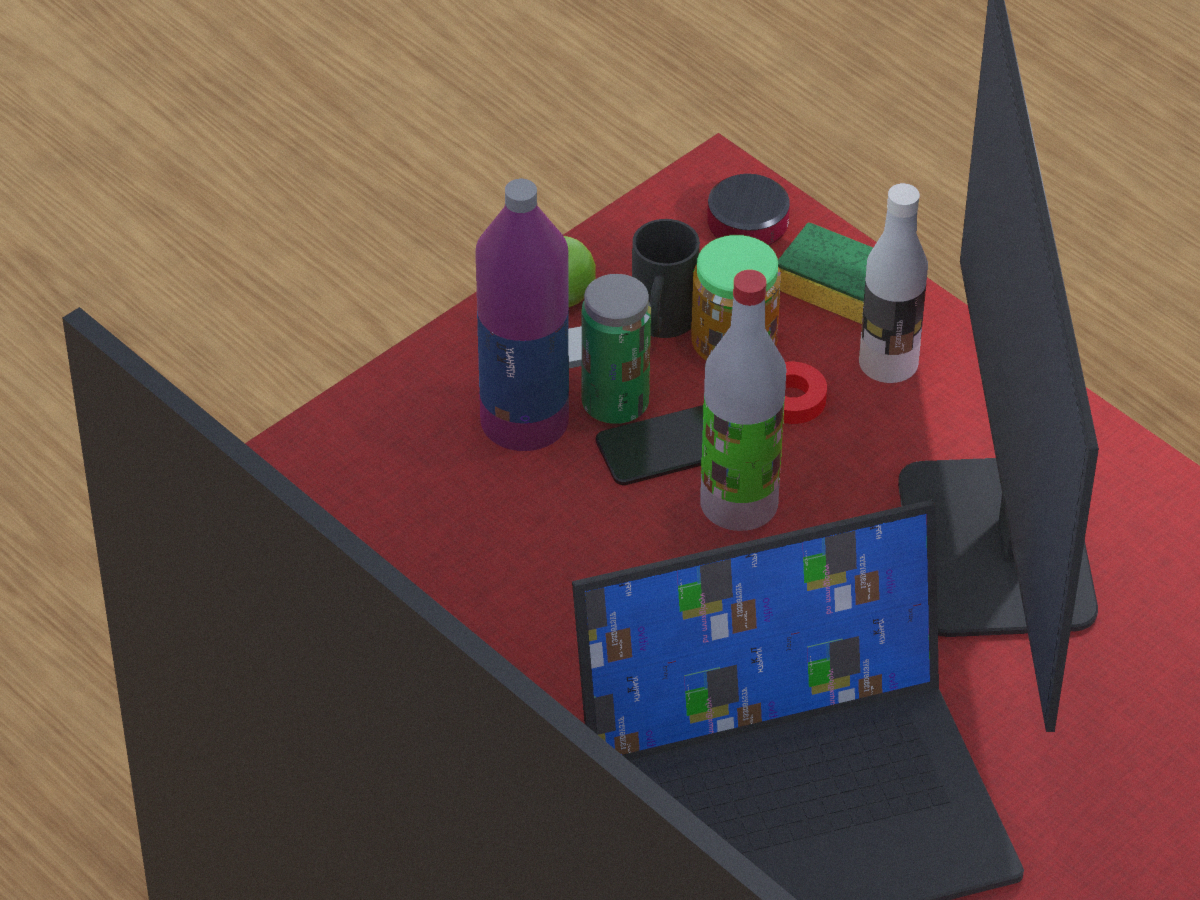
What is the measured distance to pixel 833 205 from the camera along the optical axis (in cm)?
508.9

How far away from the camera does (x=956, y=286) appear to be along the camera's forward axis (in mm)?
4979

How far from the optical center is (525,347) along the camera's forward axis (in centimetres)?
344.8

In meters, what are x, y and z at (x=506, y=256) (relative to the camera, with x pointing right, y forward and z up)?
(-0.088, 3.379, 0.181)

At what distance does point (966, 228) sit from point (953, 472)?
24.1cm

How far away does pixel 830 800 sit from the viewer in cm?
324.8

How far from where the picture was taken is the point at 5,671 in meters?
4.507

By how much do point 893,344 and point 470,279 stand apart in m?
1.487

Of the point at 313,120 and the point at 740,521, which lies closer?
the point at 740,521

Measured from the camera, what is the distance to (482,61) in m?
5.294

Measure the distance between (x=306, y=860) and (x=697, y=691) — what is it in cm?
48.9

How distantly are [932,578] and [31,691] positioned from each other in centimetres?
159.0

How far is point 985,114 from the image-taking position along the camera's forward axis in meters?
3.396

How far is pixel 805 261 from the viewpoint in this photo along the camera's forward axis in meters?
3.683

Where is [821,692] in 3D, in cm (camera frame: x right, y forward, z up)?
(20.3, 330.2, -22.2)

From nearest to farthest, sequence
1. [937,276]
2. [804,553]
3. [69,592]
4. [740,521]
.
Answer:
1. [804,553]
2. [740,521]
3. [69,592]
4. [937,276]

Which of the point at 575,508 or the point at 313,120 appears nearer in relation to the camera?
the point at 575,508
